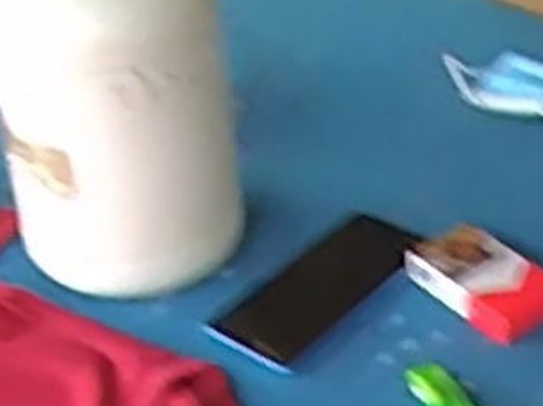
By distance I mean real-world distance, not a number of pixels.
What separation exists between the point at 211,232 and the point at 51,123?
150mm

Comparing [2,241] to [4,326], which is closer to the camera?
[4,326]

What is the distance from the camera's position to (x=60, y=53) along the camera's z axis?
733 mm

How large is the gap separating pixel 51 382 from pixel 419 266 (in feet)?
0.830

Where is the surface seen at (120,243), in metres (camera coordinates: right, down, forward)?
(-0.100, 0.027, 0.837)

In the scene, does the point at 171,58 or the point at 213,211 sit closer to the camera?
the point at 171,58

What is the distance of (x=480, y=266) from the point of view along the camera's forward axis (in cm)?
83.6

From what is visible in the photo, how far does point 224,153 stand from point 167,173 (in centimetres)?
6.5

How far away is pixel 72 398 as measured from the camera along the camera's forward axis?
77.4 cm

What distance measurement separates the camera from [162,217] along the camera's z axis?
0.836 m

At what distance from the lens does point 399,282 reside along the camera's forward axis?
84.9 centimetres

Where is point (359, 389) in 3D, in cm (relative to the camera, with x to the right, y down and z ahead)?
(5.5, 11.5, 77.6)

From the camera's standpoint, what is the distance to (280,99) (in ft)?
3.610

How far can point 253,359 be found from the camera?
802 millimetres

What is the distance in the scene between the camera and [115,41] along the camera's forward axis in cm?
73.6

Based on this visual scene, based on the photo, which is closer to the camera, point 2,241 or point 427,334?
point 427,334

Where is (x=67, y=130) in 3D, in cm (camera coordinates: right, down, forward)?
(-12.7, -4.5, 78.6)

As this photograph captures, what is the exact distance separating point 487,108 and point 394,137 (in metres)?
0.088

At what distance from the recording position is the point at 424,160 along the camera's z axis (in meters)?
1.004

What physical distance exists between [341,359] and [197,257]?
0.137m

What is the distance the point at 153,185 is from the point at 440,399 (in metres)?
0.230
